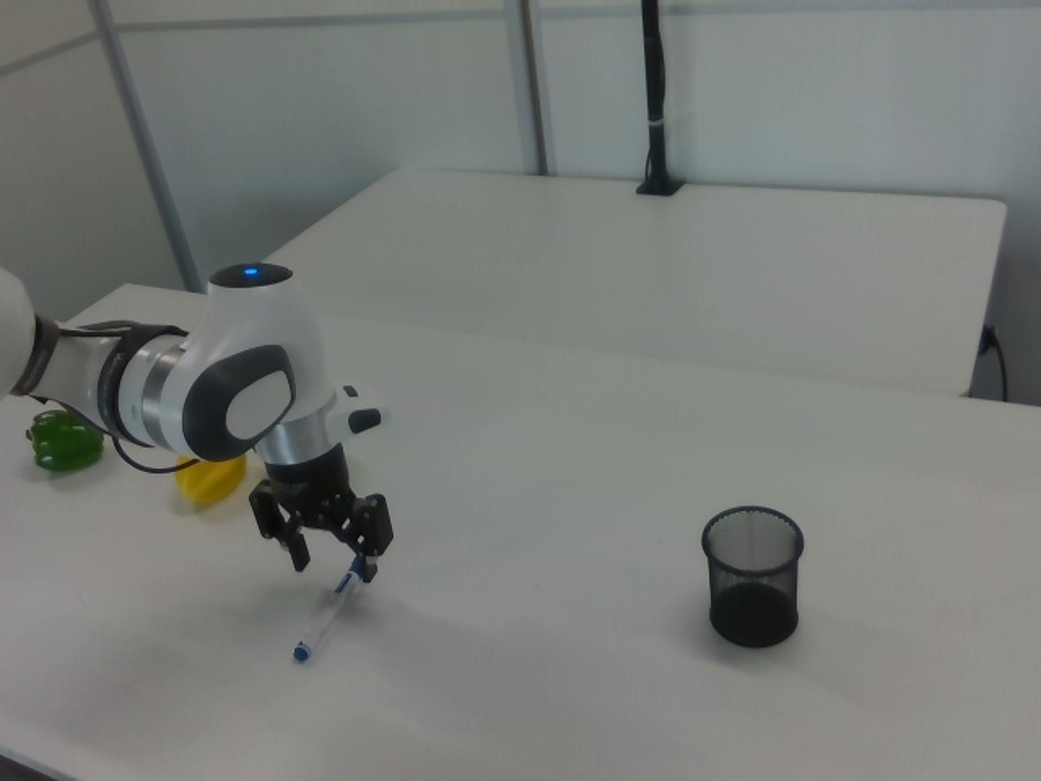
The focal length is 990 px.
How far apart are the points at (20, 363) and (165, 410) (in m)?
0.167
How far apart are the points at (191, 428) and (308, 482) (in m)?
0.171
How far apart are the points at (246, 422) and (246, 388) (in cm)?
3.0
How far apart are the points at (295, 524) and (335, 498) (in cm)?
6.2
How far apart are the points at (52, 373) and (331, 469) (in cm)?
26.2
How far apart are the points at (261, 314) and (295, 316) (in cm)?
3.4
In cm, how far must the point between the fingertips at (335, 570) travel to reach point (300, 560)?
3.9
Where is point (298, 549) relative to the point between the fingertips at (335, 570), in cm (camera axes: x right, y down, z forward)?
-3.9, -2.3, -0.3
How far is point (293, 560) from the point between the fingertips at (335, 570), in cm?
4.5
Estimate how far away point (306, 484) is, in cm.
92.8
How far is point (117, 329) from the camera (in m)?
0.847
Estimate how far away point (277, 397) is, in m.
0.825
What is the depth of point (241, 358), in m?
0.802
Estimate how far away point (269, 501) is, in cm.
100.2
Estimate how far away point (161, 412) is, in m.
0.782
